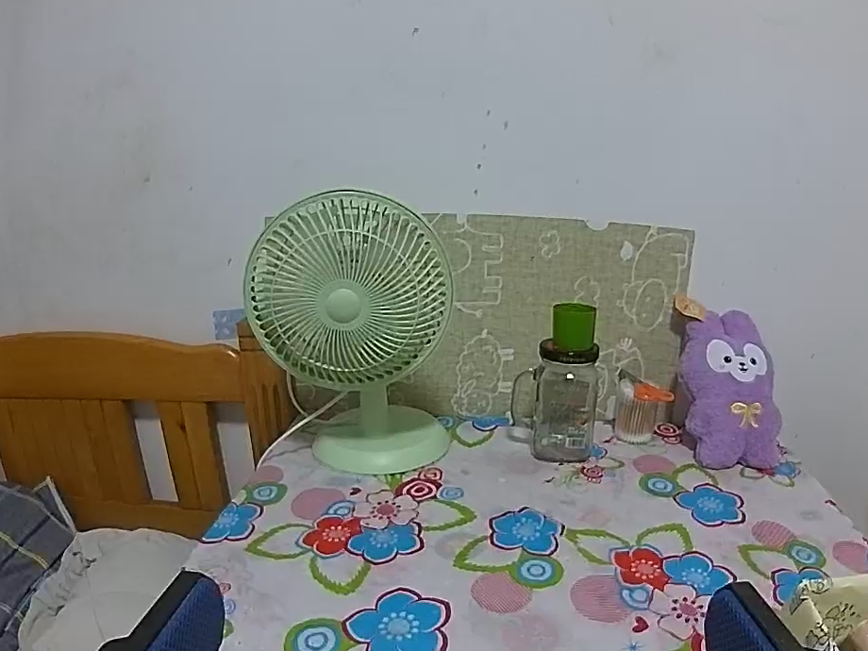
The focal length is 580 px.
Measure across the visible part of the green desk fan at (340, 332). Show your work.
Physical size ≈ 20.2 cm
Opposite edges: (254, 332), (442, 332)
Apparent size = 442 - 254 = 188 px
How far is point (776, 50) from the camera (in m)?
0.611
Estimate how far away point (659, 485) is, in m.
0.648
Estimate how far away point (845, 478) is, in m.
0.850
